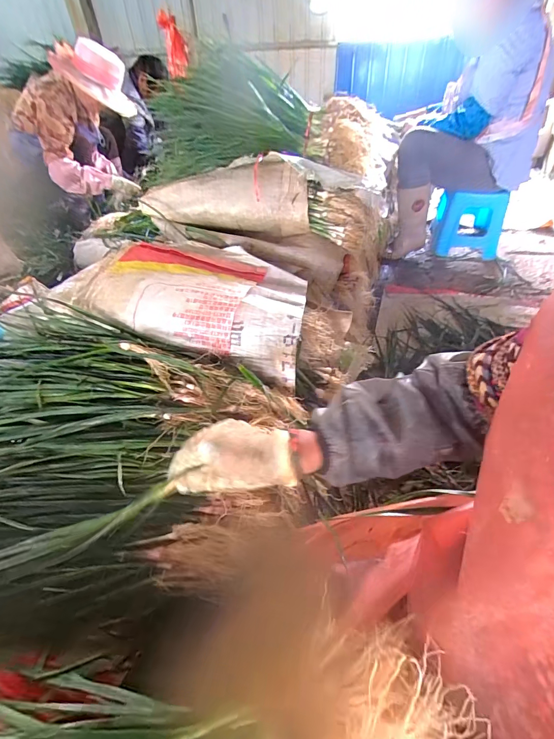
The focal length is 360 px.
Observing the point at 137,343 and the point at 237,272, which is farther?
the point at 237,272

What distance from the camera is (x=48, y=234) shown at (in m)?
1.722

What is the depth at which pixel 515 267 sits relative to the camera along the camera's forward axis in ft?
5.546

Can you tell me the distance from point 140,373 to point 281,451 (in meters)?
0.319

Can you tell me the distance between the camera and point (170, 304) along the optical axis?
63.6 centimetres

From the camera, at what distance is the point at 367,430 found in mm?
353

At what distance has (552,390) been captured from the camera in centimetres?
21.0

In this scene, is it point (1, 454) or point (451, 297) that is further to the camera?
point (451, 297)

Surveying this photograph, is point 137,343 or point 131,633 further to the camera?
point 137,343

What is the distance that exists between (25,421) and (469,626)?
1.928 feet

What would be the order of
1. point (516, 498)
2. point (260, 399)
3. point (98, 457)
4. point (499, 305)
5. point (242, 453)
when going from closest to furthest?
point (516, 498) < point (242, 453) < point (98, 457) < point (260, 399) < point (499, 305)

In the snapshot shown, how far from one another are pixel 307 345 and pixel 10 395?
504mm

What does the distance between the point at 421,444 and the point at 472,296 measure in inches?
55.19

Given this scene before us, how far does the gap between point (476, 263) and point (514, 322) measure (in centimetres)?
53.1

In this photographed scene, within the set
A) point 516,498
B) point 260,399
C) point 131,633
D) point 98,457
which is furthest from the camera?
point 260,399

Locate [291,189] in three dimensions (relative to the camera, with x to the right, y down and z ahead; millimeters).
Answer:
(37, -457, 907)

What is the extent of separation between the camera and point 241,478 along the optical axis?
1.122ft

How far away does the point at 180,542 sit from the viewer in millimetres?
450

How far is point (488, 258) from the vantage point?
1757 mm

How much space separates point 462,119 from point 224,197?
1221 mm

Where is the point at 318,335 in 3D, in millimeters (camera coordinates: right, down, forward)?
(84, -68, 716)

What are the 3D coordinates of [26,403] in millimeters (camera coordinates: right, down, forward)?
(-380, 52, 542)

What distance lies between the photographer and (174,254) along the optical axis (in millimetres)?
751
